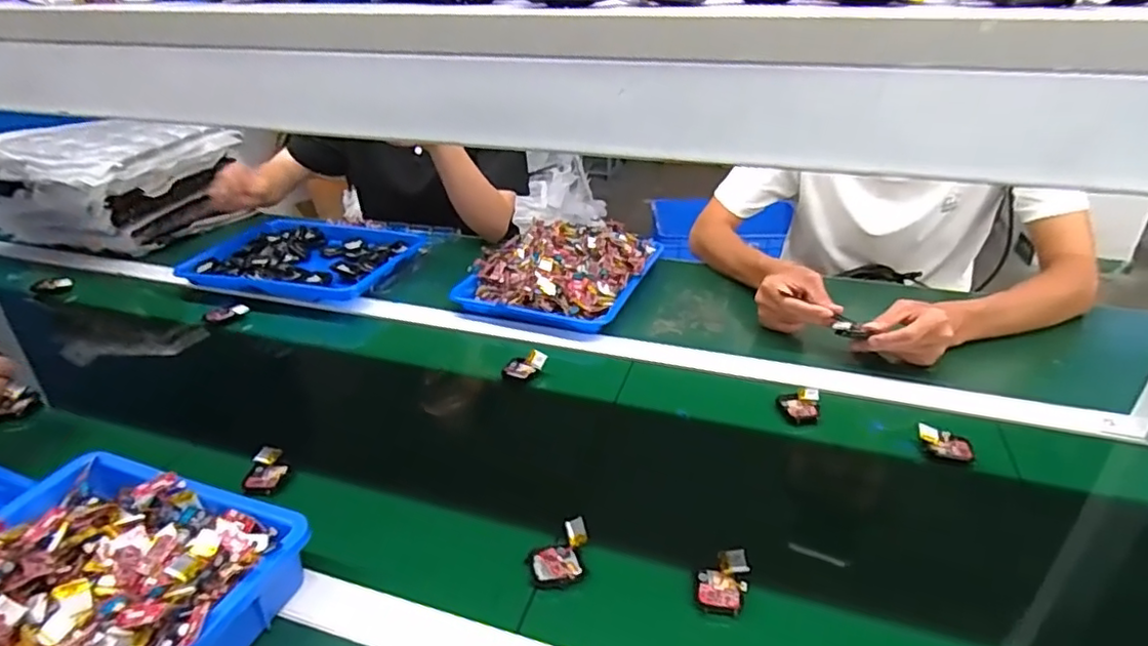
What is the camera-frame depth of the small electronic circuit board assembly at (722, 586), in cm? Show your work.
Edge pixels: (729, 549), (729, 615)
Physical size across the line of sight ≈ 5.3 cm
Apparent size = 615 - 549 = 66 px
Focal length ≈ 620 px
Depth = focal length · physical size / apparent size = 620 · 5.3 / 66 = 49.8 cm
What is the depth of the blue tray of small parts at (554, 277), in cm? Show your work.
Edge pixels: (450, 299), (658, 251)
Physical size across the line of sight ≈ 32.9 cm
Apparent size = √((658 - 450)² + (299 - 251)²) = 213 px
Depth = focal length · physical size / apparent size = 620 · 32.9 / 213 = 95.8 cm
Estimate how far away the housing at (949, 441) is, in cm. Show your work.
Edge pixels: (918, 436), (974, 456)
Physical size across the line of sight ≈ 6.2 cm
Apparent size = √((974 - 918)² + (456 - 436)²) = 59 px
Depth = focal length · physical size / apparent size = 620 · 6.2 / 59 = 65.2 cm
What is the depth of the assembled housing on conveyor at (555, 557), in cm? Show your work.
Edge pixels: (566, 518), (565, 585)
Physical size across the line of sight ≈ 5.6 cm
Apparent size = √((566 - 565)² + (585 - 518)²) = 67 px
Depth = focal length · physical size / apparent size = 620 · 5.6 / 67 = 51.8 cm
